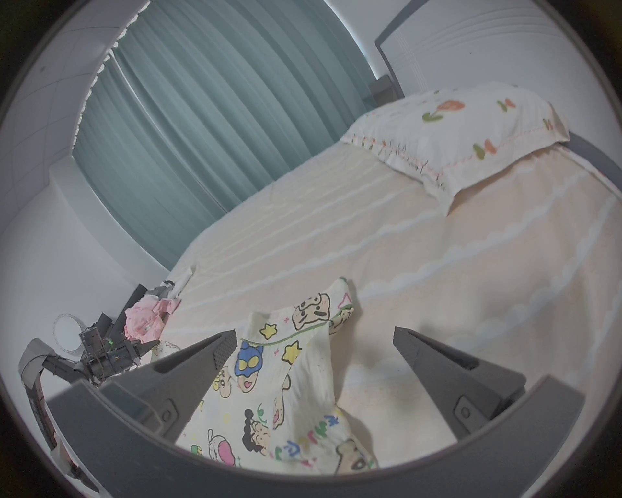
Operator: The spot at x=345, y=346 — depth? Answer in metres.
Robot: Approximately 0.137 m
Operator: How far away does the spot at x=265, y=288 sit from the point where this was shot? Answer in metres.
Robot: Approximately 0.266 m
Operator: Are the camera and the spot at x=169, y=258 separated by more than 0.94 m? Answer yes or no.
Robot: Yes
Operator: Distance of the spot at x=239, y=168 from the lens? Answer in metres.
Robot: Approximately 1.245 m
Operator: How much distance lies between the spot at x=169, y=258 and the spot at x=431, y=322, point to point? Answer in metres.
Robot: Approximately 2.750 m
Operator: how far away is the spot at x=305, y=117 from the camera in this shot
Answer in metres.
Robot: Approximately 1.025 m
